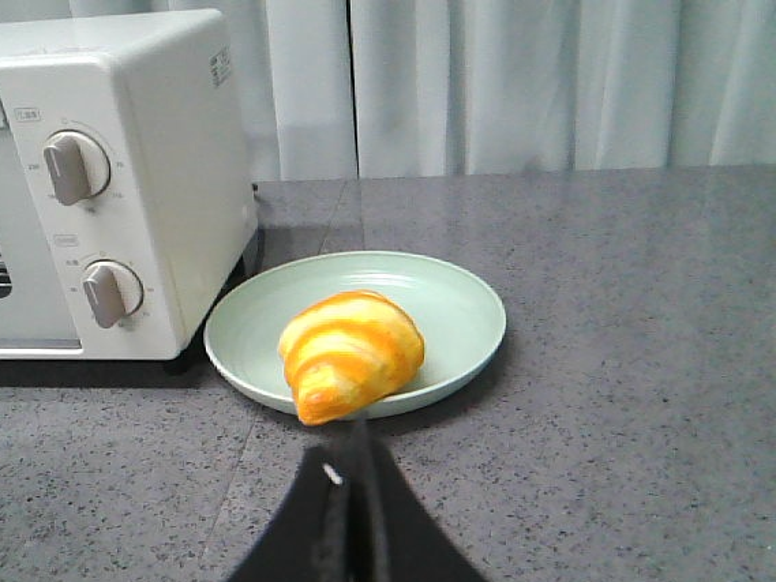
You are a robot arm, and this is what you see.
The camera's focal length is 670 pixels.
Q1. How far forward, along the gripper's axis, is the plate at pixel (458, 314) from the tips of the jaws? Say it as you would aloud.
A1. Thirty-four centimetres.

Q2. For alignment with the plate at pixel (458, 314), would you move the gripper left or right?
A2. Right.

